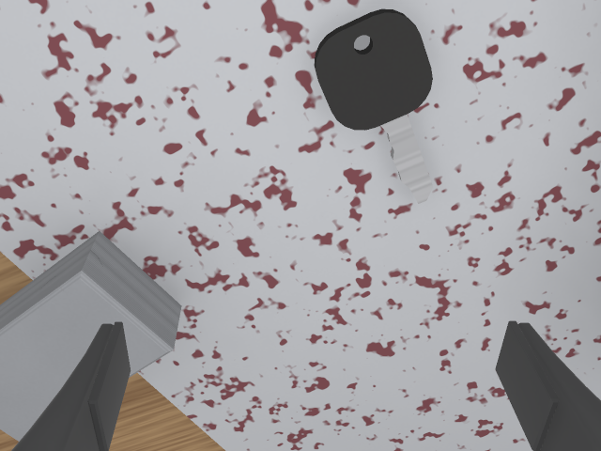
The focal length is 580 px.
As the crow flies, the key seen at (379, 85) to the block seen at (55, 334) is 10 cm.
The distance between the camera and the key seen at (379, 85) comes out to 13 cm.
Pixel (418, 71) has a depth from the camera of 13 cm.
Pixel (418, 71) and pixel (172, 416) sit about 13 cm from each other.
